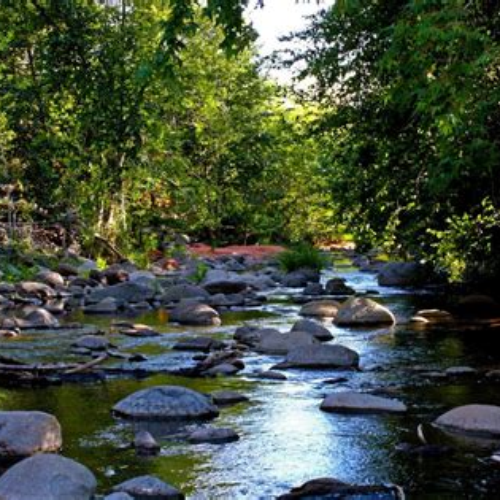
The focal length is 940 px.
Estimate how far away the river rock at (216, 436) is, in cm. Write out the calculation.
Edges: (186, 436), (239, 436)
True span ≈ 34.3 cm
Span in pixels = 239 - 186 = 53 px
Depth = focal length × true span / span in pixels = 940 × 34.3 / 53 = 608.3 cm
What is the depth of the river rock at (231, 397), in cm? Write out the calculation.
Edges: (212, 400), (247, 397)
True span ≈ 28.2 cm
Span in pixels = √((247 - 212)² + (400 - 397)²) = 35 px
Depth = focal length × true span / span in pixels = 940 × 28.2 / 35 = 757.4 cm
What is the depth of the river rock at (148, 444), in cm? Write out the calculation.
Edges: (132, 444), (159, 444)
True span ≈ 16.4 cm
Span in pixels = 159 - 132 = 27 px
Depth = focal length × true span / span in pixels = 940 × 16.4 / 27 = 571.0 cm
